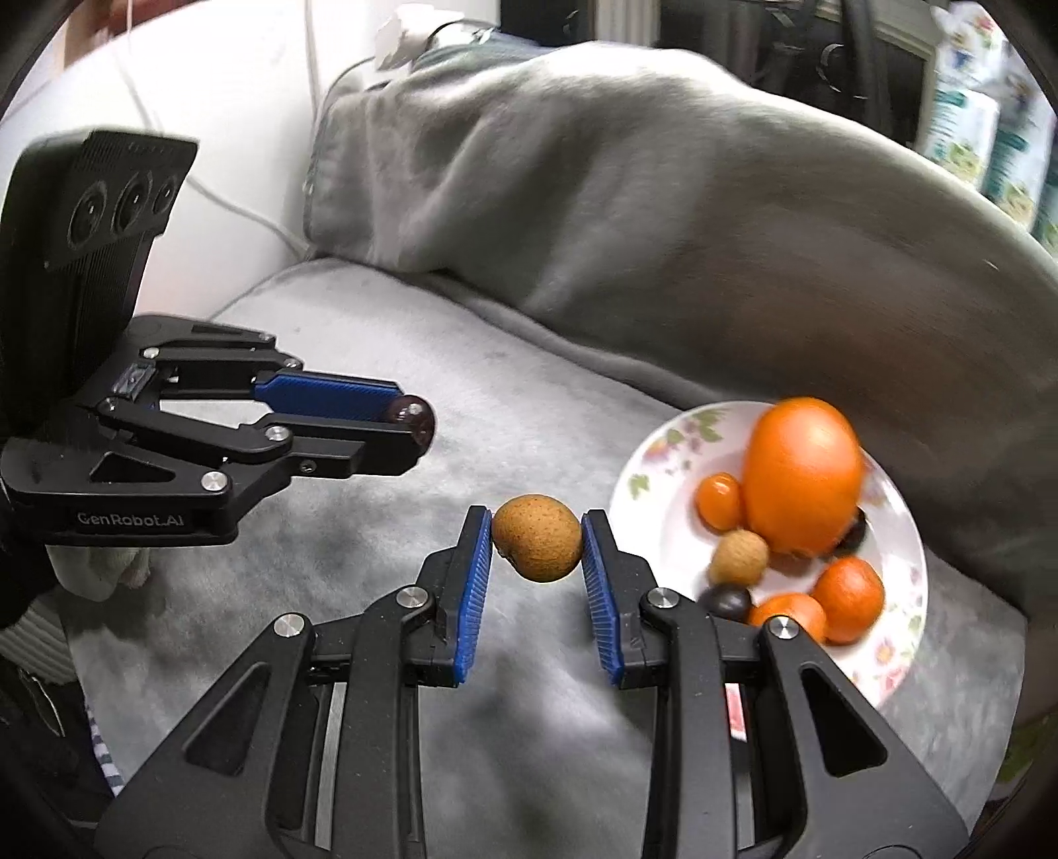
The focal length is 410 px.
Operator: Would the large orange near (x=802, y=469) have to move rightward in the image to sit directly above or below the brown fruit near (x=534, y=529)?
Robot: no
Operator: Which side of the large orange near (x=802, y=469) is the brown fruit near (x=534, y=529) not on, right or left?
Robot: right
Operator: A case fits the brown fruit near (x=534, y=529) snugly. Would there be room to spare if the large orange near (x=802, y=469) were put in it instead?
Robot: no
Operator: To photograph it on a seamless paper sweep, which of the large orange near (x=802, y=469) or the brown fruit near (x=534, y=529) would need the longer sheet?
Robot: the large orange
